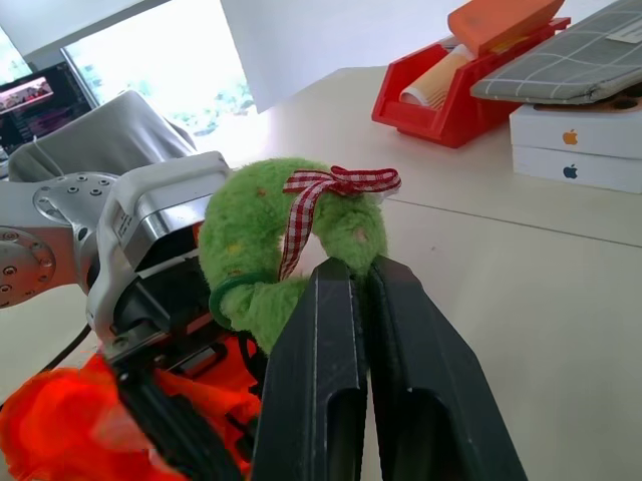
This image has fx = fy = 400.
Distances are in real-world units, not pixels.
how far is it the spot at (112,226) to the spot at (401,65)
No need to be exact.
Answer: 40 centimetres
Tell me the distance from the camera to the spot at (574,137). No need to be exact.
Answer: 29 centimetres
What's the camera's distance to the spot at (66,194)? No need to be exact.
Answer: 22 centimetres
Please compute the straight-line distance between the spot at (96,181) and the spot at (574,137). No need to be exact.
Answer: 33 centimetres
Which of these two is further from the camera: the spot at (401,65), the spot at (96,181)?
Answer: the spot at (401,65)
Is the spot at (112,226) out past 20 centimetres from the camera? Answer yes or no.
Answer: no
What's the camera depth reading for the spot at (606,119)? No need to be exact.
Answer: 27 centimetres
